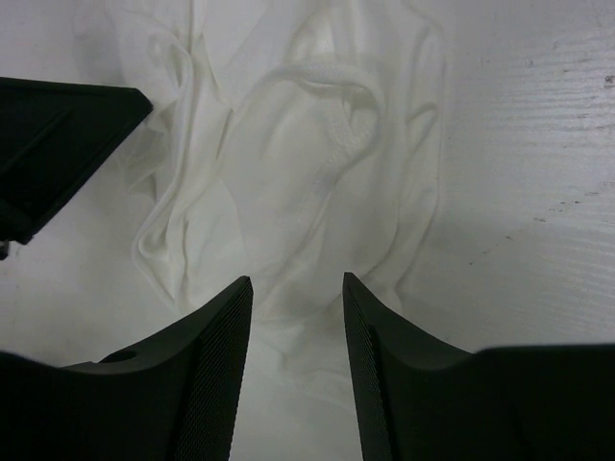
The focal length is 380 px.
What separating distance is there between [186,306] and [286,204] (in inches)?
3.93

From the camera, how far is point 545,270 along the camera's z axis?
0.13 m

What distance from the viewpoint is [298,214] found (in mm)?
187

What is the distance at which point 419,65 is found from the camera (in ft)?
0.49

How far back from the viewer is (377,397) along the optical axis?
0.08 meters

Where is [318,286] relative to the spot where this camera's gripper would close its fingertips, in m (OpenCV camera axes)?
(0.010, 0.006, 0.036)

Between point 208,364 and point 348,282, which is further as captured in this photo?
point 348,282

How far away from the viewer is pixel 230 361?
11.5 centimetres

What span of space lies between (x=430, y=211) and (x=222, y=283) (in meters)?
0.12

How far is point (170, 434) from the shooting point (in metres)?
0.07

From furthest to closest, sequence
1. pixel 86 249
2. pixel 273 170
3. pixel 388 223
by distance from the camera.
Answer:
pixel 86 249 > pixel 273 170 > pixel 388 223

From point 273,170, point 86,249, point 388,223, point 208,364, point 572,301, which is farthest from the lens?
point 86,249

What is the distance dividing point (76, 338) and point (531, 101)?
1.170 ft

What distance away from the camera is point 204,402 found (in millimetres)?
88

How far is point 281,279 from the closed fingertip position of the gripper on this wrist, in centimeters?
4.9

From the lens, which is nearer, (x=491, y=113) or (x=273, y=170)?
(x=491, y=113)

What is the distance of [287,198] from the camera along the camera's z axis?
19.0 centimetres

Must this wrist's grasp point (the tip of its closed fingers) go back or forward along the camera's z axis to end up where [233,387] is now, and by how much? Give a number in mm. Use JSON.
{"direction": "back", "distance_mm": 31}

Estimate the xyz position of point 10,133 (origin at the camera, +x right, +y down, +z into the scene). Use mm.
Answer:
(-120, -40, 150)

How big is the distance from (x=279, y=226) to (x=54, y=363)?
0.29 meters

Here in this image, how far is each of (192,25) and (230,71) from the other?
4.0 cm

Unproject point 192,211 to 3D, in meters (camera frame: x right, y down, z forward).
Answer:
(-0.070, -0.013, 0.227)

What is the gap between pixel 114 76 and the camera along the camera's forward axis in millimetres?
249

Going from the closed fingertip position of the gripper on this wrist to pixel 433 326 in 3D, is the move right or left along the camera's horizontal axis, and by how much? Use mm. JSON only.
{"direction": "right", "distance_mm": 57}

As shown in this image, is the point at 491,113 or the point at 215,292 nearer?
the point at 491,113

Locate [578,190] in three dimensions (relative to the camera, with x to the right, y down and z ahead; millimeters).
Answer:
(92, -15, 127)

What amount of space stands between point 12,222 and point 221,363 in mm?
107
